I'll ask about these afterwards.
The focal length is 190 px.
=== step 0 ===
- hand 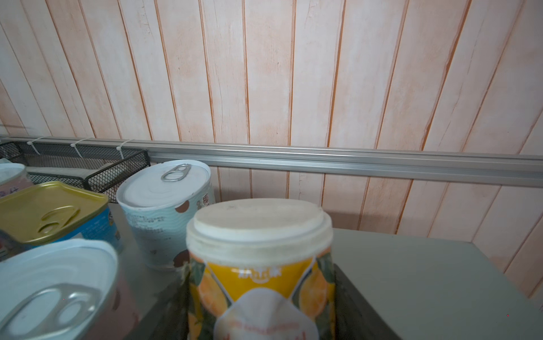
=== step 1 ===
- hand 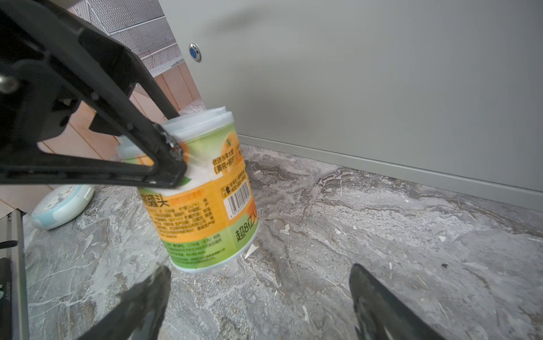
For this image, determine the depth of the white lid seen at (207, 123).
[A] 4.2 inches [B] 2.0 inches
A
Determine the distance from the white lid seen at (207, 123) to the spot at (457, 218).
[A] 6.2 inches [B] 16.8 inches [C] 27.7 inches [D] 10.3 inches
D
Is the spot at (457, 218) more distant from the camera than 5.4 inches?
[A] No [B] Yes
B
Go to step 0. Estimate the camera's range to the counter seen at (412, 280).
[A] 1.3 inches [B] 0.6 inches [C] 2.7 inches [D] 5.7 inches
D
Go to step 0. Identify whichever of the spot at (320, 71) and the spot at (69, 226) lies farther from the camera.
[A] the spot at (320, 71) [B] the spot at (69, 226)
A
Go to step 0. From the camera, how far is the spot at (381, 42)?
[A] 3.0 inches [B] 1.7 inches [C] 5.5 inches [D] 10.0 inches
D
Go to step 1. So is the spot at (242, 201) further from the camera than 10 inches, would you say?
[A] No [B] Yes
A
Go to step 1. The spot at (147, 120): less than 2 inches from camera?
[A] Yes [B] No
B
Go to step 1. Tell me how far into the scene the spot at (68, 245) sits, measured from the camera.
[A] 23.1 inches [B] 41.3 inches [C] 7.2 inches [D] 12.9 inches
D
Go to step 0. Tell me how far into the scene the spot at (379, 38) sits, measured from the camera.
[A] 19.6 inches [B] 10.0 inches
B
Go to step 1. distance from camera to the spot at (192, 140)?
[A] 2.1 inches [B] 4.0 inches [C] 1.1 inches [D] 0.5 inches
B
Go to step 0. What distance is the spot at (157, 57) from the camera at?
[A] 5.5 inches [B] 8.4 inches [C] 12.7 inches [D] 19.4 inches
C
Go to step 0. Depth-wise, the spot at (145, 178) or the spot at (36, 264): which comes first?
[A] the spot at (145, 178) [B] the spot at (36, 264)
B
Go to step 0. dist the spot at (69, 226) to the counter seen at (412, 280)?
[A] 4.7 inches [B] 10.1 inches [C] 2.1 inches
B
